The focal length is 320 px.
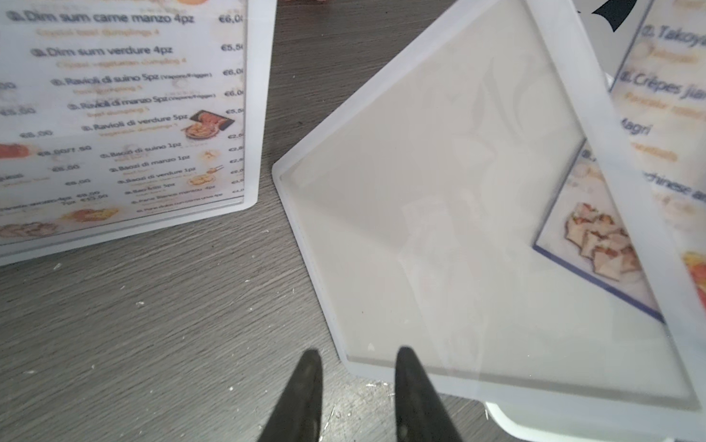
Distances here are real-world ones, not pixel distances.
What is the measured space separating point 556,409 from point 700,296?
73 mm

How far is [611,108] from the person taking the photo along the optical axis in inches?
4.11

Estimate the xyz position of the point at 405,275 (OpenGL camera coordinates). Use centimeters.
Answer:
(3.1, -2.9, -19.4)

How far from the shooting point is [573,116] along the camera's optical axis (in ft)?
0.37

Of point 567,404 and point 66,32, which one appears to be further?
point 567,404

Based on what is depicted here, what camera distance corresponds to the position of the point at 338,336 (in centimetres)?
26.0

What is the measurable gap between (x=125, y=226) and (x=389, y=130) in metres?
0.18

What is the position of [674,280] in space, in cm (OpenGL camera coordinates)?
(10.5, -1.8, -10.7)

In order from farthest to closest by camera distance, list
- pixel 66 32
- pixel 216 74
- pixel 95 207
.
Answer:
pixel 95 207
pixel 216 74
pixel 66 32

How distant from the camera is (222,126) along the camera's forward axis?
162 millimetres

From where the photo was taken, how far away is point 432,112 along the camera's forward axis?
150 mm

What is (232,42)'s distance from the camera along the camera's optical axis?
122 millimetres

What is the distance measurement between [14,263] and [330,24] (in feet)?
0.98

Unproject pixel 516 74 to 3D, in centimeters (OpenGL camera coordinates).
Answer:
(6.4, 5.4, -11.9)

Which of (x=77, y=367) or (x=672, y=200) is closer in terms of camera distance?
(x=672, y=200)

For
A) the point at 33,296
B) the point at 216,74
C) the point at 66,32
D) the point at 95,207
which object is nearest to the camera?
the point at 66,32

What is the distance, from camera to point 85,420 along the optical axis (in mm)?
205

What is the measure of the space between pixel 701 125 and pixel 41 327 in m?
0.32

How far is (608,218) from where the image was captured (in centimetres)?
11.4

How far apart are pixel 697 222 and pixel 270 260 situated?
0.770 ft

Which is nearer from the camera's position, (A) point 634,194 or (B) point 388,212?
(A) point 634,194

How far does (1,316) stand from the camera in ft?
0.64

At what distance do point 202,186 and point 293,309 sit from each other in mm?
114
